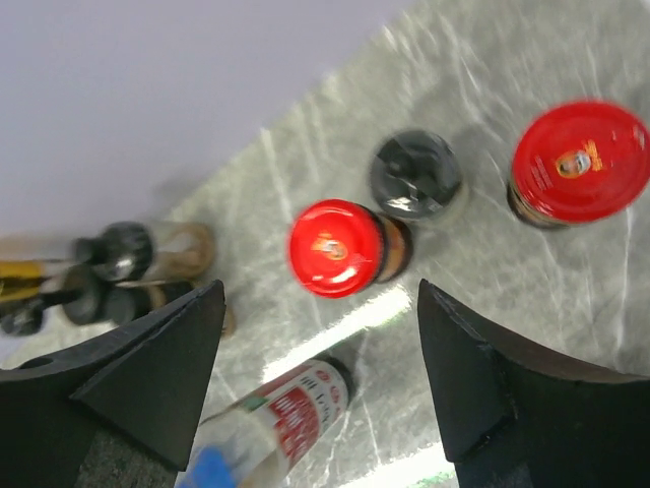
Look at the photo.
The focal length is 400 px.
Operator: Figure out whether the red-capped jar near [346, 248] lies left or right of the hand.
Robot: right
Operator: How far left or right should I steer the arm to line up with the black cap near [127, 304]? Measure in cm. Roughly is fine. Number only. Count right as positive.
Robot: -19
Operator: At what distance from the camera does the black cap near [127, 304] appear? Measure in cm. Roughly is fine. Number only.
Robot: 37
